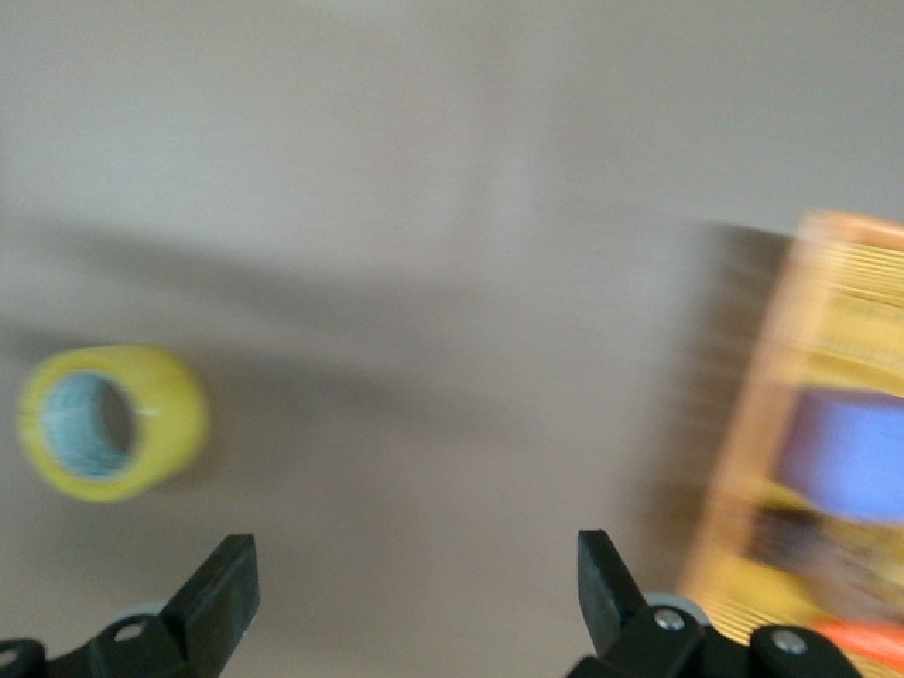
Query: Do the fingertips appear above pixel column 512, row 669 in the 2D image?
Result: yes
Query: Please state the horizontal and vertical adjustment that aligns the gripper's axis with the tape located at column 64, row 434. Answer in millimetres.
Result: 257 mm to the left; 29 mm down
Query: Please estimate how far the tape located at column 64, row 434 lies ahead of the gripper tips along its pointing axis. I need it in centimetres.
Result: 21.1 cm
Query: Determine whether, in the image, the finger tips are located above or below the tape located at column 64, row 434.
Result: below
